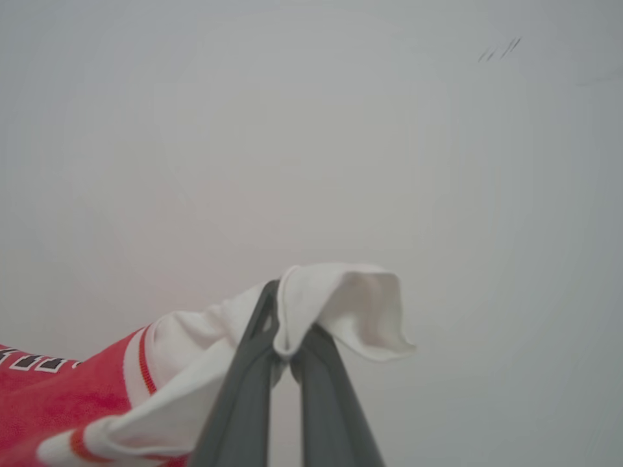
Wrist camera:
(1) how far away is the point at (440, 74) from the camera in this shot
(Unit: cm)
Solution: 38.3 cm
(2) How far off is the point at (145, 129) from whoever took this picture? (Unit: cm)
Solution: 36.7 cm
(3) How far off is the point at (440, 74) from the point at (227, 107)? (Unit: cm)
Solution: 24.8 cm
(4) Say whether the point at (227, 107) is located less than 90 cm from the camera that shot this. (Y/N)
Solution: Y
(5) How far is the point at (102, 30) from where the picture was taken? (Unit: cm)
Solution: 38.5 cm
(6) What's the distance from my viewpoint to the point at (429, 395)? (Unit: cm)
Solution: 33.4 cm
